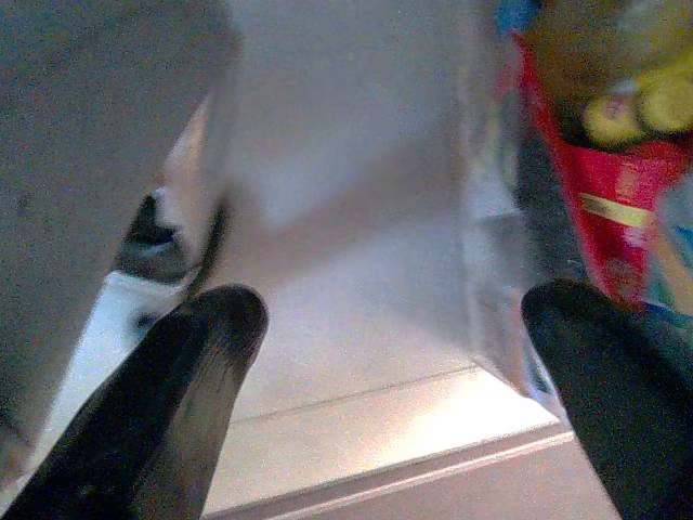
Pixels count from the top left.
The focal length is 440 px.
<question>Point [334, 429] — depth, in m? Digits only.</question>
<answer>0.582</answer>
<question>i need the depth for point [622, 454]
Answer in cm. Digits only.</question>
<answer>7.1</answer>
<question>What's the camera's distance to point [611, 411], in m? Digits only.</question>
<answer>0.075</answer>
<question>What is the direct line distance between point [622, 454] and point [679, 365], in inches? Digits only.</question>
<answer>0.7</answer>
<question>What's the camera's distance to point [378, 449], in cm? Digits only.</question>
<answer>59.2</answer>
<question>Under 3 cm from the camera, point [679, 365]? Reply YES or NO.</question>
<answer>NO</answer>
